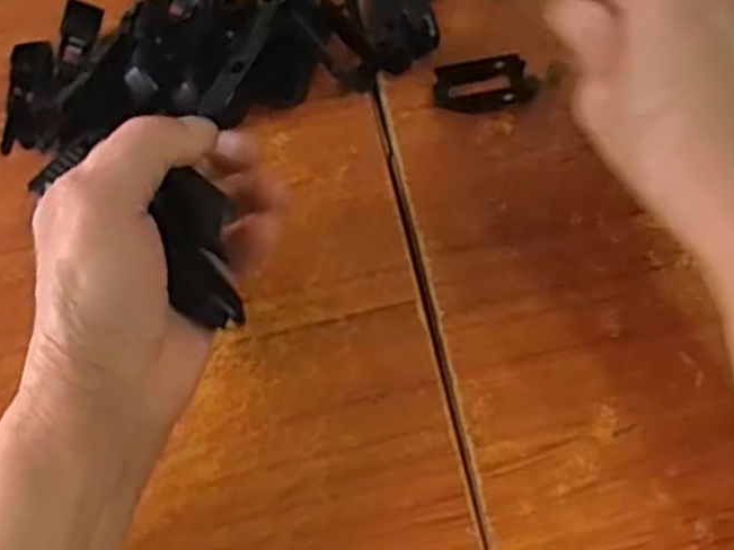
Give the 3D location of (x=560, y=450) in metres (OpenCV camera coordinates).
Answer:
(0.076, 0.069, 0.336)

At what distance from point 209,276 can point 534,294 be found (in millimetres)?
137

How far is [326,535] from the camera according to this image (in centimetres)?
33.3

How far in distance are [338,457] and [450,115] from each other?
174 mm

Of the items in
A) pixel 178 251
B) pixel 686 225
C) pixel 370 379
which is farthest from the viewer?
pixel 370 379

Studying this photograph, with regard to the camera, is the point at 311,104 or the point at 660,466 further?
the point at 311,104

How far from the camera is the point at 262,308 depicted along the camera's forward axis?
381 millimetres

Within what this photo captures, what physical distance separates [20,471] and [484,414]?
17.0cm

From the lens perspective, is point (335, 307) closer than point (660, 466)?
No

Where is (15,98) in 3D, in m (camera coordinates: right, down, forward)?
(-0.175, -0.088, 0.440)

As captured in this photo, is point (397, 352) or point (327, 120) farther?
point (327, 120)

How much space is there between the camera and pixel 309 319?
0.376m

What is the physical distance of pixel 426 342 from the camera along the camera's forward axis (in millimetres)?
365

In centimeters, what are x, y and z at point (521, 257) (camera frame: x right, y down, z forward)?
(6.8, -0.8, 37.9)

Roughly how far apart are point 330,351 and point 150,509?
0.095 metres

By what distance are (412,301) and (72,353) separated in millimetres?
144

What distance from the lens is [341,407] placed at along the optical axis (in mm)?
356

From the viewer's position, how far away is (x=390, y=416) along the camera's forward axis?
0.351m

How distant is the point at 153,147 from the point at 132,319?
0.203ft

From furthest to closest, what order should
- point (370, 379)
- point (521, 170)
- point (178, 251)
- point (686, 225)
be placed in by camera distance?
point (521, 170)
point (370, 379)
point (178, 251)
point (686, 225)

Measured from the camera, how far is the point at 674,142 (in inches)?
11.21

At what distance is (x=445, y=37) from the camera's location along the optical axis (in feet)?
1.455

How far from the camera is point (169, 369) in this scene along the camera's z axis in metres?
0.319
